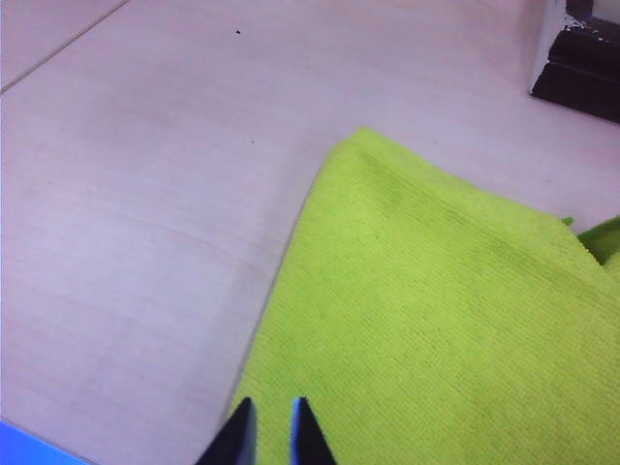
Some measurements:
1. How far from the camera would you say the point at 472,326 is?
0.192 m.
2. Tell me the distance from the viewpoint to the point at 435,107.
0.311 m.
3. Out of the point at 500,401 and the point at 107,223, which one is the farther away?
The point at 107,223.
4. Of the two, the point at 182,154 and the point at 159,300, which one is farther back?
The point at 182,154.
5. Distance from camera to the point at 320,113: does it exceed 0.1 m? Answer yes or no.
Yes.
